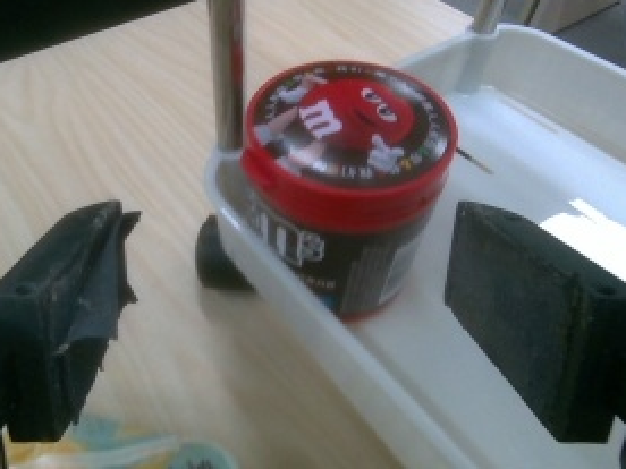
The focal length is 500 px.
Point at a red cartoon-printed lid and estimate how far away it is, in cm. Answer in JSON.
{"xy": [350, 125], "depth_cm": 14.4}
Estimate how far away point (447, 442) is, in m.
0.123
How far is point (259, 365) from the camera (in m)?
0.212
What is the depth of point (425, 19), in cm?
40.3
